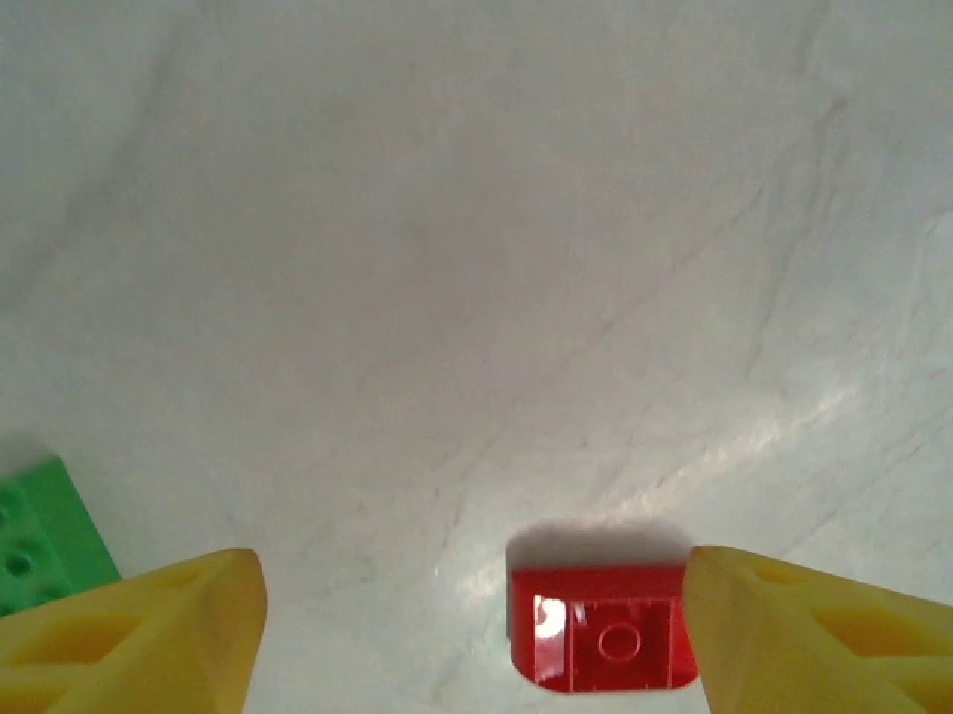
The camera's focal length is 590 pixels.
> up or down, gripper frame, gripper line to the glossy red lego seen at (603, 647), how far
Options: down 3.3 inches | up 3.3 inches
down 3.3 inches
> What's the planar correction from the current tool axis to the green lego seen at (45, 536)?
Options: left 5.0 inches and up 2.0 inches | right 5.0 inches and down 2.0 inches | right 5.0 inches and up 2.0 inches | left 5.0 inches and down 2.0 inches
left 5.0 inches and down 2.0 inches
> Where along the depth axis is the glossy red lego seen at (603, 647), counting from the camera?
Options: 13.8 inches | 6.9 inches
6.9 inches
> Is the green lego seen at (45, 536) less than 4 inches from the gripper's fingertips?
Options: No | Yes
No
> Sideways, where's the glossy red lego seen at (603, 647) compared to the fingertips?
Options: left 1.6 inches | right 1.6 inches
right 1.6 inches
